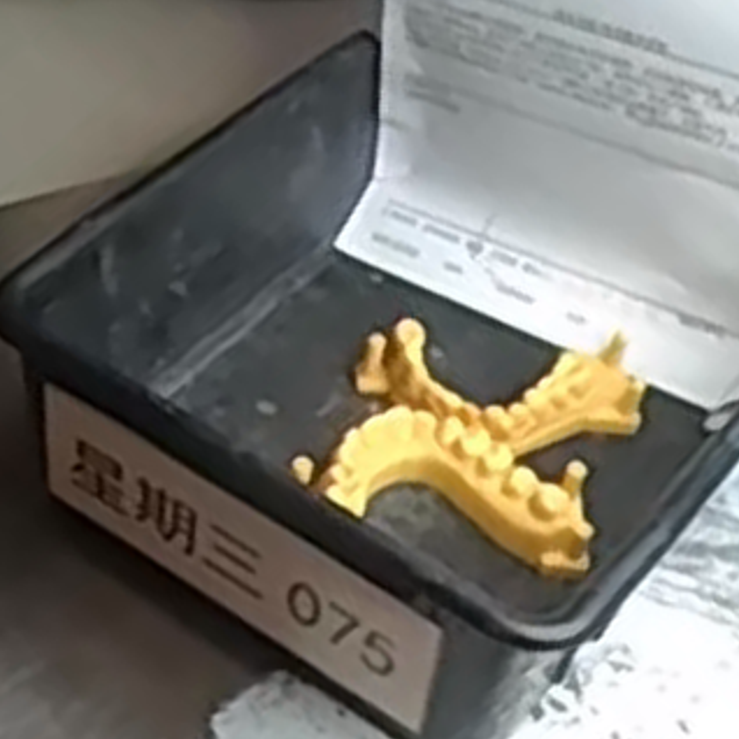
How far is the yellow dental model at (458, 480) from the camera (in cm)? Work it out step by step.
Opposite edges: (296, 463), (590, 552)
Actual span: about 8.0 cm
Span in the image = sqrt((590 - 296)^2 + (552 - 463)^2) = 307 px
Focal length: about 1710 px
Distance from the camera = focal length * actual span / span in the image = 1710 * 8.0 / 307 = 44.6 cm
